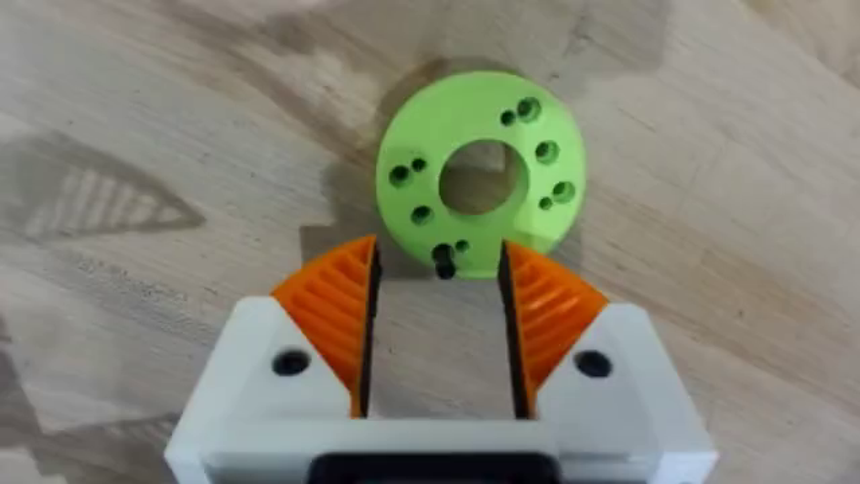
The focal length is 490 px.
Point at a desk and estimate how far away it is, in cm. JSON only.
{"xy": [135, 109], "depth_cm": 19.8}
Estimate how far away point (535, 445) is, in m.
0.093
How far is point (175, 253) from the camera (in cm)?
21.8
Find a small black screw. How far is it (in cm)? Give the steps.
Position in the image: (444, 262)
Opposite edges: (441, 244), (447, 279)
Size in pixels = sqrt((447 - 441)**2 + (279 - 244)**2) = 36 px
Real size ~ 1.5 cm
Distance from the camera = focal length * real size / size in pixels = 490 * 1.5 / 36 = 20.4 cm
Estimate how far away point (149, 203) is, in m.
0.210
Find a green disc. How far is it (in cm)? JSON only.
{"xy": [480, 182], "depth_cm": 22.1}
